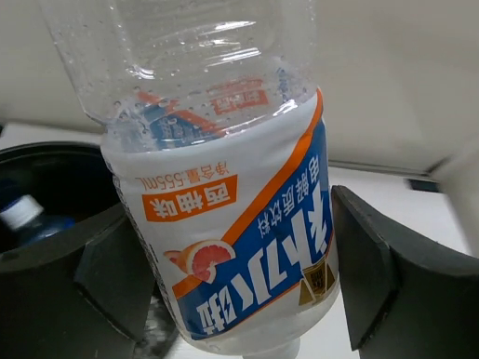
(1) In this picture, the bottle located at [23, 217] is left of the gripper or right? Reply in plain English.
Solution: The side of the gripper that the bottle located at [23, 217] is on is the left.
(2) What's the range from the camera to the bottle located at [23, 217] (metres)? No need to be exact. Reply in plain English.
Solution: The camera is separated from the bottle located at [23, 217] by 0.36 m.
